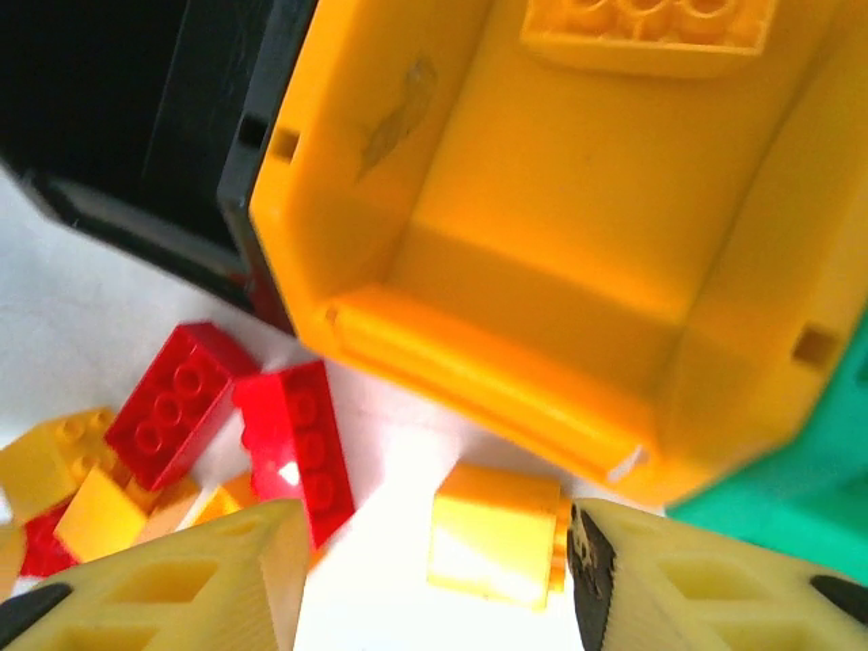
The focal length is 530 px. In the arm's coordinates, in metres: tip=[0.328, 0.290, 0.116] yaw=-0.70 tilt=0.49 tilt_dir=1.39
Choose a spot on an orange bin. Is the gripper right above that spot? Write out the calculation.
Orange bin: at (601, 257)
Going straight down, the gripper lands at: (493, 437)
Offset right in the image ≈ 0.031 m
Offset up in the image ≈ 0.055 m
Image right, in the arm's axes = (cos(yaw), sin(yaw)) = (cos(-0.70), sin(-0.70)) = (0.765, -0.644)
Image up, in the arm's axes = (-sin(yaw), cos(yaw)) = (0.644, 0.765)
Move = offset right × image right + offset up × image up = 0.031 × (0.765, -0.644) + 0.055 × (0.644, 0.765) = (0.059, 0.022) m
Goal = tip + move = (0.328, 0.290) + (0.059, 0.022) = (0.387, 0.312) m
Length of the move = √(0.059² + 0.022²) = 0.063 m
Lined up (within 0.02 m)? 0.063 ≥ 0.02, so no
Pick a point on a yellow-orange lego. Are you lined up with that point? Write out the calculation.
Yellow-orange lego: at (46, 464)
Going straight down, the gripper lands at: (493, 437)
Offset right in the image ≈ -0.184 m
Offset up in the image ≈ -0.023 m
Image right, in the arm's axes = (cos(yaw), sin(yaw)) = (cos(-0.70), sin(-0.70)) = (0.765, -0.644)
Image up, in the arm's axes = (-sin(yaw), cos(yaw)) = (0.644, 0.765)
Move = offset right × image right + offset up × image up = -0.184 × (0.765, -0.644) + (-0.023) × (0.644, 0.765) = (-0.156, 0.101) m
Goal = tip + move = (0.328, 0.290) + (-0.156, 0.101) = (0.172, 0.391) m
Length of the move = √((-0.156)² + 0.101²) = 0.186 m
Lined up (within 0.02 m)? 0.186 ≥ 0.02, so no
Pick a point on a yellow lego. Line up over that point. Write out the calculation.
Yellow lego: at (498, 521)
Going straight down, the gripper lands at: (493, 437)
Offset right in the image ≈ 0.001 m
Offset up in the image ≈ -0.027 m
Image right, in the arm's axes = (cos(yaw), sin(yaw)) = (cos(-0.70), sin(-0.70)) = (0.765, -0.644)
Image up, in the arm's axes = (-sin(yaw), cos(yaw)) = (0.644, 0.765)
Move = offset right × image right + offset up × image up = 0.001 × (0.765, -0.644) + (-0.027) × (0.644, 0.765) = (-0.017, -0.021) m
Goal = tip + move = (0.328, 0.290) + (-0.017, -0.021) = (0.311, 0.269) m
Length of the move = √((-0.017)² + (-0.021)²) = 0.027 m
Lined up before moving (within 0.02 m)? 0.027 ≥ 0.02, so no
